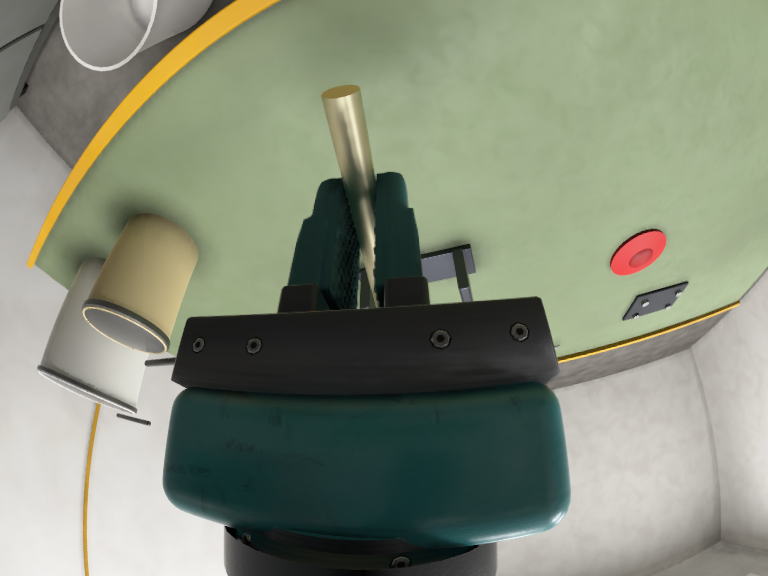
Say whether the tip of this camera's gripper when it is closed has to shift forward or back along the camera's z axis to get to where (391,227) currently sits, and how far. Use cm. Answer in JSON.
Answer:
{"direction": "back", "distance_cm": 3.5}

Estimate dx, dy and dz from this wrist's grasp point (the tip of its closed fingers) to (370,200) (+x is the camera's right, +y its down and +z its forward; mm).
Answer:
(2, 1, -16)

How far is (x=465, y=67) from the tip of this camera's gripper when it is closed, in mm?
145

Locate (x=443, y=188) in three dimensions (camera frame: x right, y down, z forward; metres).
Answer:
(0.054, -0.091, 0.268)

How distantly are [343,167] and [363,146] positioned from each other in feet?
0.035

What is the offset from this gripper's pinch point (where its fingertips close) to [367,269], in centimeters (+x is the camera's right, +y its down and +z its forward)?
(-0.1, 2.4, 2.1)

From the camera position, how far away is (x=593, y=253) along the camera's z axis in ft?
1.110

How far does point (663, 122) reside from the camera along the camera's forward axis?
17.2cm

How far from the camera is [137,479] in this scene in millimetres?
1038

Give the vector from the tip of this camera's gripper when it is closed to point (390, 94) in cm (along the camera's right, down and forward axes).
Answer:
(1.2, -10.8, 6.6)

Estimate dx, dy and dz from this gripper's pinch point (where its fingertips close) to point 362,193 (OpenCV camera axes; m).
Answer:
(-0.001, -0.001, -0.020)

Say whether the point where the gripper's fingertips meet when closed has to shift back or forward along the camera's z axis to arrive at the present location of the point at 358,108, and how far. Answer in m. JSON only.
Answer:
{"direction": "back", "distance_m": 0.046}

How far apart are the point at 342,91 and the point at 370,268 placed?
0.083 m

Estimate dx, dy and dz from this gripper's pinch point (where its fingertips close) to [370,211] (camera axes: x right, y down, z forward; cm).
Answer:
(0.2, 0.4, -1.2)

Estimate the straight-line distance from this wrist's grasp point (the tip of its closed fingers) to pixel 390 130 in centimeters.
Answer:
12.9

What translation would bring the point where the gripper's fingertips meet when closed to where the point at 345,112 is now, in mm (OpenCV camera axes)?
(-4, -19, -47)

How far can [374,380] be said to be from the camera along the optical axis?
6.1cm

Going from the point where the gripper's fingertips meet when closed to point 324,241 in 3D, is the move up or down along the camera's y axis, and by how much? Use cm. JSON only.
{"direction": "down", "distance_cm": 1.9}

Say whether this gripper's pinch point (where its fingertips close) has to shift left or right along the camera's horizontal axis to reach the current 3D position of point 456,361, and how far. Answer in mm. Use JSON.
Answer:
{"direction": "right", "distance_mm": 22}
